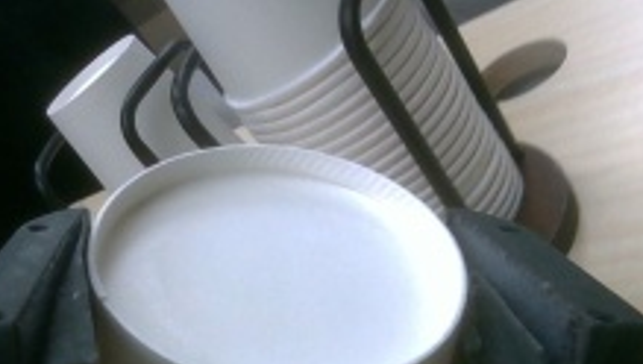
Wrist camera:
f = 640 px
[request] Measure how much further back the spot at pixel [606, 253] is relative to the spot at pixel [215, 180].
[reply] 13.1 cm.
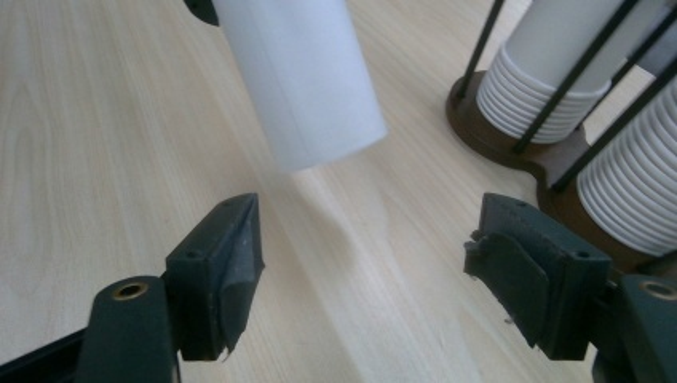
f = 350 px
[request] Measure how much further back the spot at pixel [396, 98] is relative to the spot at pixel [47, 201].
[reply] 8.5 cm.
